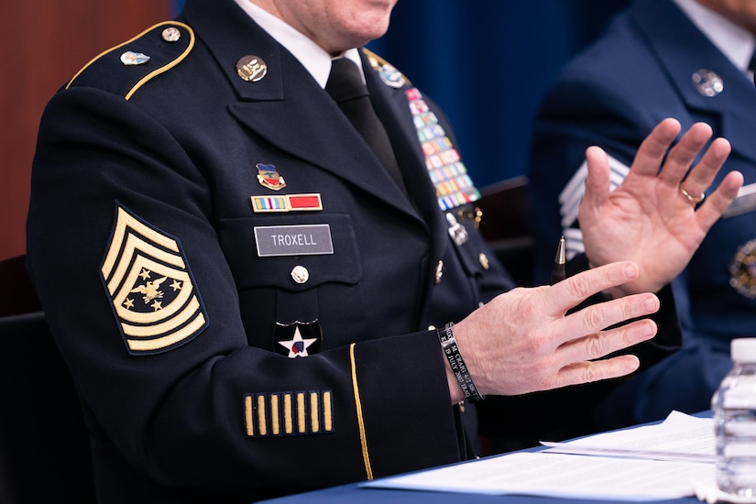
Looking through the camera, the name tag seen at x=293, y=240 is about 1.62 m away.
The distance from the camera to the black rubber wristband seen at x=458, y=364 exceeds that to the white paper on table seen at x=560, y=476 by 0.21 m.
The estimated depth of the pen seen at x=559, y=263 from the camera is 1.49 m.
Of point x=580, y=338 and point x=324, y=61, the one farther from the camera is point x=324, y=61.
